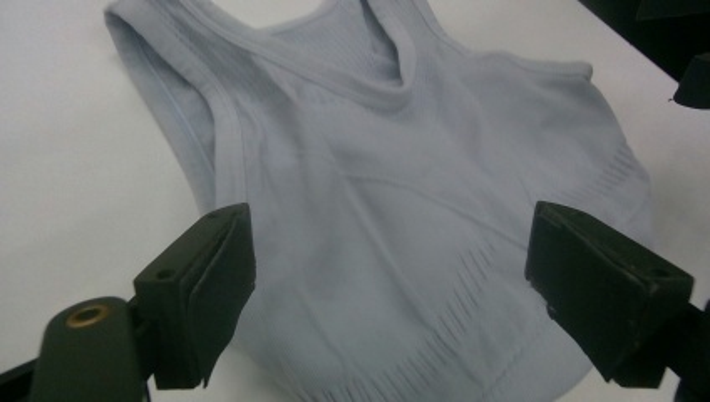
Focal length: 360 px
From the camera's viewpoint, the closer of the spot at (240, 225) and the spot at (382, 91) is the spot at (240, 225).
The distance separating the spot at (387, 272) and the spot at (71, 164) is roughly 17.0 cm.
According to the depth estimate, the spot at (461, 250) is 20.7 cm from the camera.
